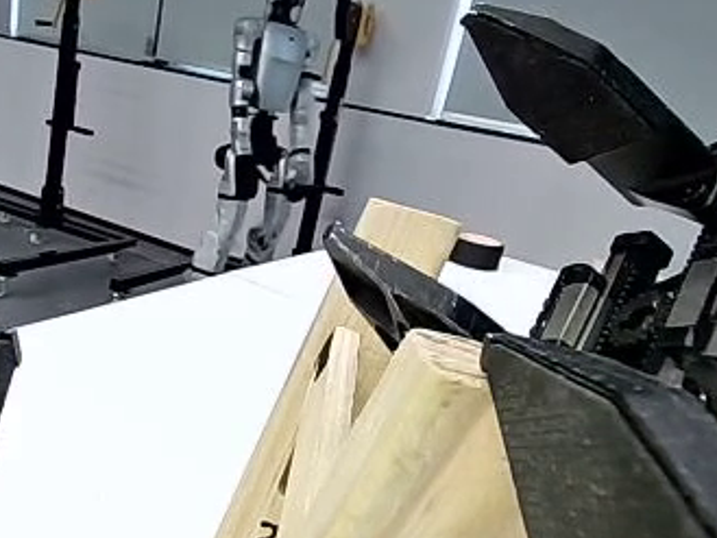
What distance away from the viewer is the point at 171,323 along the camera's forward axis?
0.659 meters

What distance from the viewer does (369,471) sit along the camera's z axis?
106 mm

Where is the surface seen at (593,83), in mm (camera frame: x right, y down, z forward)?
(55, -44, 170)

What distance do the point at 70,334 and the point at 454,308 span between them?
0.524 m

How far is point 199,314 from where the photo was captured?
703mm

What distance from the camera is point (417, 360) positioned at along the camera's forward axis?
0.103 meters

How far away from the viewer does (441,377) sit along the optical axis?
9.9 centimetres

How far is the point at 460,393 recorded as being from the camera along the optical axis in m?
0.099

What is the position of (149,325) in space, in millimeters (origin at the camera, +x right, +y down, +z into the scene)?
(-210, 57, 640)

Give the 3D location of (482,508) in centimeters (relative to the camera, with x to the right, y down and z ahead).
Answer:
(1.9, 3.7, 10.4)

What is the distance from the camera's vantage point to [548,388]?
8.4cm

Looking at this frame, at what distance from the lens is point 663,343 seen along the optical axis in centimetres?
16.5

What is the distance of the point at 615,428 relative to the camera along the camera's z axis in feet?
0.231
